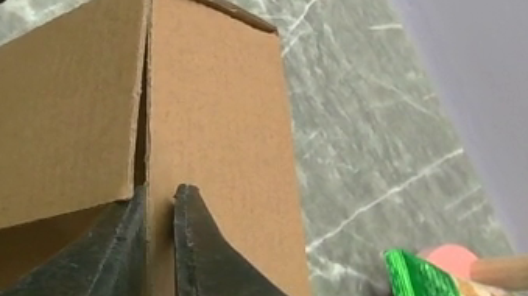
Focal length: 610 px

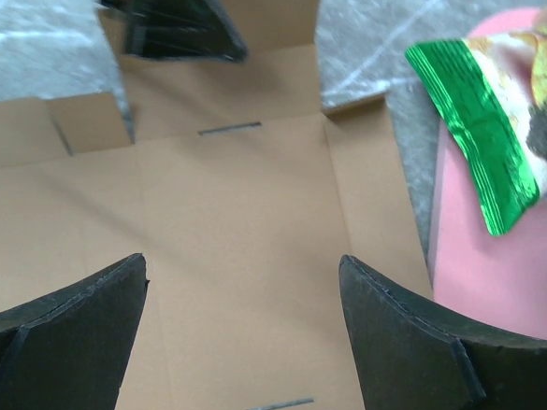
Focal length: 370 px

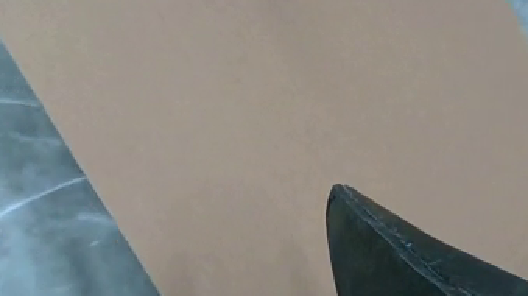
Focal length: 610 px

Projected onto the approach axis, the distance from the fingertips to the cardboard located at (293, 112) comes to 0.091m.
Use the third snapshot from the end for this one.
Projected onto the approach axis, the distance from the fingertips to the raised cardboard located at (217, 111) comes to 0.028m.
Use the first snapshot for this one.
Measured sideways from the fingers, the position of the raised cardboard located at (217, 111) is 0.015m right.
